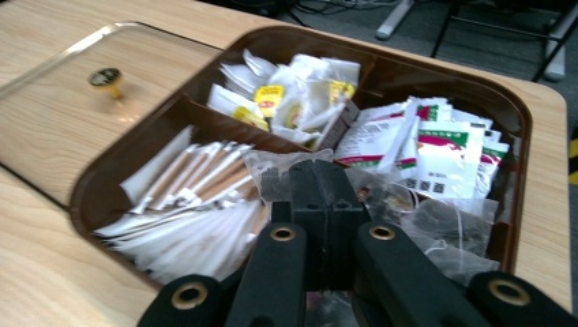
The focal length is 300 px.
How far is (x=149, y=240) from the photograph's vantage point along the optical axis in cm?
17.7

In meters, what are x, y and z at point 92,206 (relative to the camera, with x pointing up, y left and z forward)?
(-0.028, 0.129, 0.194)

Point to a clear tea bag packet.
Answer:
(269, 166)

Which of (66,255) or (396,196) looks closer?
(396,196)

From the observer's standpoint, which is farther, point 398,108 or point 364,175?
point 398,108

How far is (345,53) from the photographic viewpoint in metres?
0.286

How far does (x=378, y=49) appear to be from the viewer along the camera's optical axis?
0.274 m

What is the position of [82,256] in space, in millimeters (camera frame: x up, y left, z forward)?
(-72, 158, 225)

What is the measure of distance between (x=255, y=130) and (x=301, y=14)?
1717 mm

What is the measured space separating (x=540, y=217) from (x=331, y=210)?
243mm

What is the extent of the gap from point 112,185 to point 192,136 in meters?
0.068

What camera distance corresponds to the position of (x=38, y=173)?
0.274 meters

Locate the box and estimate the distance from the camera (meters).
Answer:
(518,116), 0.223 meters

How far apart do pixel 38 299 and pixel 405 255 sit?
260 millimetres

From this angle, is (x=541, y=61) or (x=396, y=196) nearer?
(x=396, y=196)

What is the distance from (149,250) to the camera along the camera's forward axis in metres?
0.176

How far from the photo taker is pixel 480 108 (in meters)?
0.248

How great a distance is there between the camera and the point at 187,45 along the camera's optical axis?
395mm

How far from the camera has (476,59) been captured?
1.452 metres
